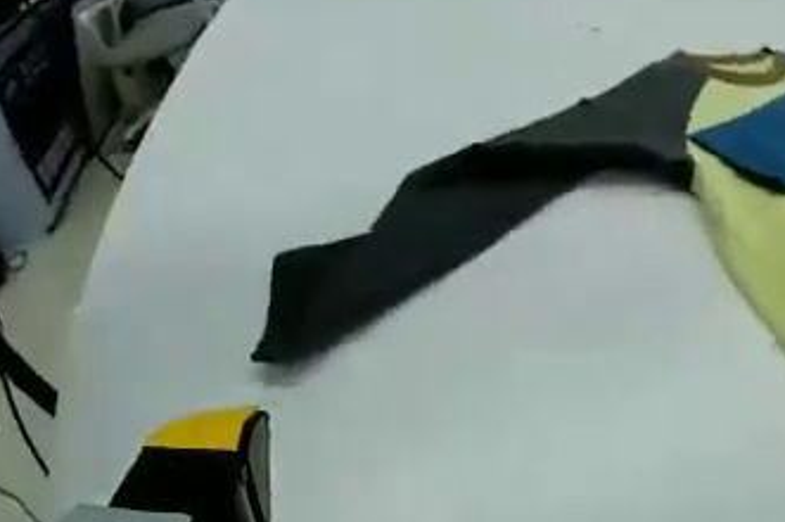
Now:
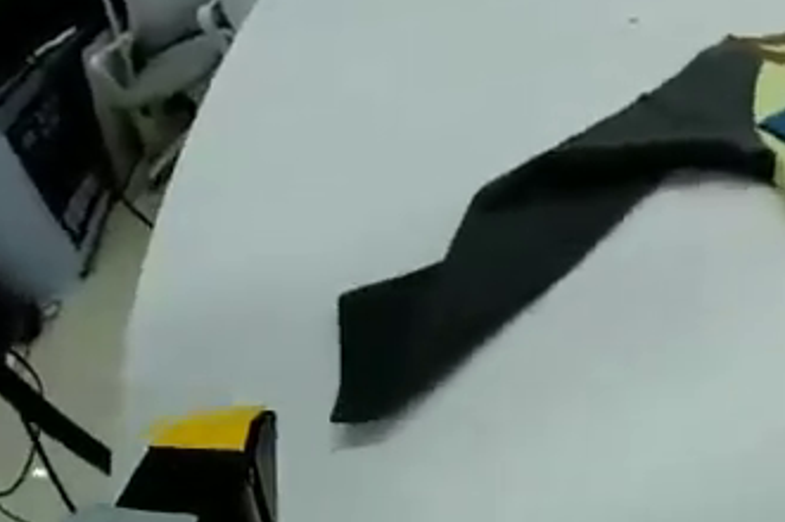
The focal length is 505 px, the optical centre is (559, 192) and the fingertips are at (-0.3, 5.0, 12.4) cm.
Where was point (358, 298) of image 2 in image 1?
[291, 259]
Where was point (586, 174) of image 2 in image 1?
[516, 166]
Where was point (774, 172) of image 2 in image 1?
[691, 180]
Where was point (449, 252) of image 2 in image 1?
[375, 224]
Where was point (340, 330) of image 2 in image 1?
[271, 286]
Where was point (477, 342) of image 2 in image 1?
[388, 306]
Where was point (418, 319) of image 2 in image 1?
[333, 278]
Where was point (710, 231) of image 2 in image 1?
[622, 229]
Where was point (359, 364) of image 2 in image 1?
[281, 314]
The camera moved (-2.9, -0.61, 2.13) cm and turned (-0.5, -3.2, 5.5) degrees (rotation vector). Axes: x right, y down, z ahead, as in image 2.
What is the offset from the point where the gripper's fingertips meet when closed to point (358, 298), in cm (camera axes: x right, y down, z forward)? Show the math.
Match in image 1: (291, 259)
Lens distortion: too large to triangulate
Depth by eye ≈ 24.1 cm
Right of the camera ≈ -10.4 cm
Down from the camera ≈ 5.4 cm
From the fingertips = (right, down, depth) − fingertips = (-10.4, 5.4, 24.1) − (-0.3, 5.0, 12.4) = (-10.1, 0.4, 11.7) cm
Between the fingers? no
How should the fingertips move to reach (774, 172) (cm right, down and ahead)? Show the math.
Match in image 1: (691, 180)
Lens distortion: too large to triangulate
Depth by eye ≈ 29.7 cm
Right of the camera ≈ 13.5 cm
Down from the camera ≈ -1.3 cm
From the fingertips = (right, down, depth) − fingertips = (13.5, -1.3, 29.7) − (-0.3, 5.0, 12.4) = (13.8, -6.3, 17.3) cm
Between the fingers? no
